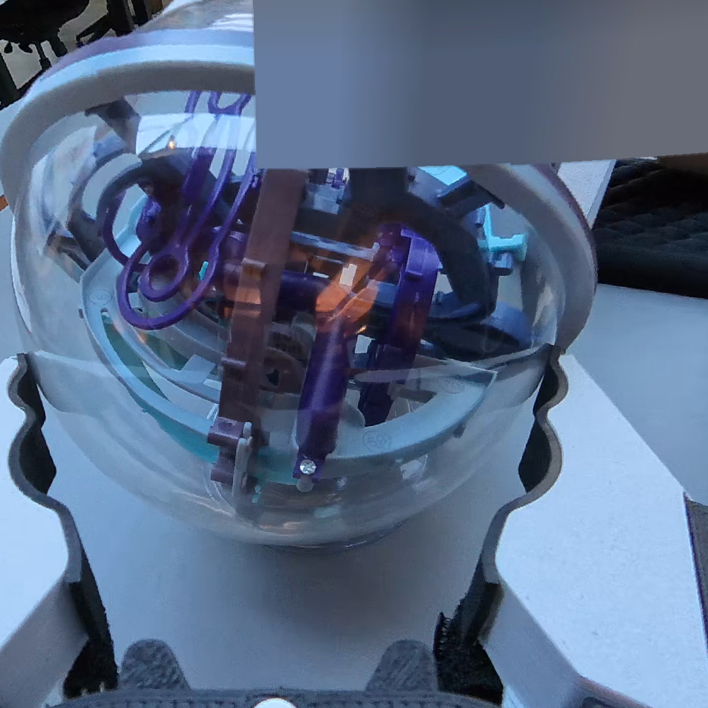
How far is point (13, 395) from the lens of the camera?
0.10 metres

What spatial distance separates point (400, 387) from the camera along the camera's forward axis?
0.11 m

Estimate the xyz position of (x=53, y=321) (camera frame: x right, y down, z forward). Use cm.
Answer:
(-6.7, -0.7, 10.5)

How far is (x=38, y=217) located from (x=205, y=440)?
6.1 centimetres

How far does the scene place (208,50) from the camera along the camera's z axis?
0.08 meters

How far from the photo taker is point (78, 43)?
3.36 m

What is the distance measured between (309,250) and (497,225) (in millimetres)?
39

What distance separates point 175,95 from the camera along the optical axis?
0.09m

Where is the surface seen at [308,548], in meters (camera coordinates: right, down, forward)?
(-0.020, 0.079, 0.199)

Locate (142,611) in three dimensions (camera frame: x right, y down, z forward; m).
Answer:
(-0.082, 0.099, 0.181)

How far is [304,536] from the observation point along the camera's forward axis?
0.414 feet

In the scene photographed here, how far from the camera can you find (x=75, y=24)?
3905 millimetres

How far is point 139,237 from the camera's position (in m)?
0.10

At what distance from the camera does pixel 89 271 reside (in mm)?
105
